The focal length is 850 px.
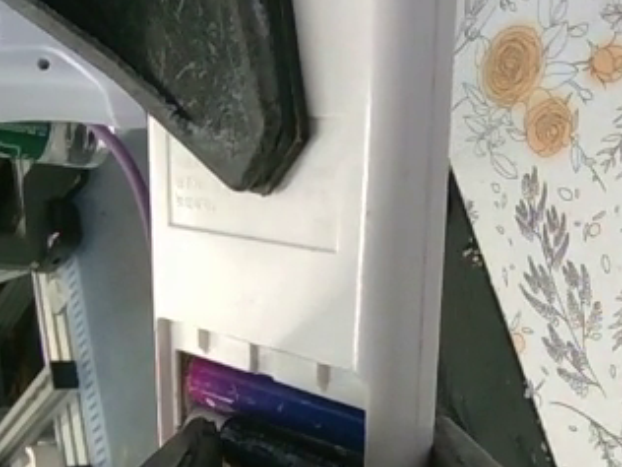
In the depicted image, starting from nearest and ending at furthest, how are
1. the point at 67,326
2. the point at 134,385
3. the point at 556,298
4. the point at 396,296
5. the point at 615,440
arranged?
1. the point at 396,296
2. the point at 615,440
3. the point at 556,298
4. the point at 134,385
5. the point at 67,326

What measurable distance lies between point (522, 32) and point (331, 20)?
1.095 feet

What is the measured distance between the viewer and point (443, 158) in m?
0.118

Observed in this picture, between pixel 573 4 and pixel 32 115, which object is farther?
pixel 32 115

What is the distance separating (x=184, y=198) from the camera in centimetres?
13.9

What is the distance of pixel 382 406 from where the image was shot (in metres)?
0.118

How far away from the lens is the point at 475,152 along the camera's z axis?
1.450 feet

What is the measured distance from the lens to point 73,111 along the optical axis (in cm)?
43.0

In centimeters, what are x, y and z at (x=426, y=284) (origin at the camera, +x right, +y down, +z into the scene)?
(1.6, 0.7, 11.8)

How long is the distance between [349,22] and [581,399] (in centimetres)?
30.6

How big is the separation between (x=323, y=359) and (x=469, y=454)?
0.024 meters

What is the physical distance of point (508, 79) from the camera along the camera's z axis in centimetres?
42.9

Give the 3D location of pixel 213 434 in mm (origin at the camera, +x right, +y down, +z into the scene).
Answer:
(-15, 31, 130)

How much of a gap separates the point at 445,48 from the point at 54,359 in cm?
82.6

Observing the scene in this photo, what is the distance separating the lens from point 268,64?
0.374ft

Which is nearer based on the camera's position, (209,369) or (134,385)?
(209,369)

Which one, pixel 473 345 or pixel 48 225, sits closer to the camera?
pixel 473 345

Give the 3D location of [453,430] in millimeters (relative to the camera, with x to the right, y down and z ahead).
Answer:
(22, 30, 128)

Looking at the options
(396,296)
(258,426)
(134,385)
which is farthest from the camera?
(134,385)

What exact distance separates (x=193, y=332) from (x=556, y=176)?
0.292 m

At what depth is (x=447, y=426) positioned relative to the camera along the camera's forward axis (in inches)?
5.06

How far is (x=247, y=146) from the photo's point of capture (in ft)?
0.380

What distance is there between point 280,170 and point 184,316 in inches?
1.42
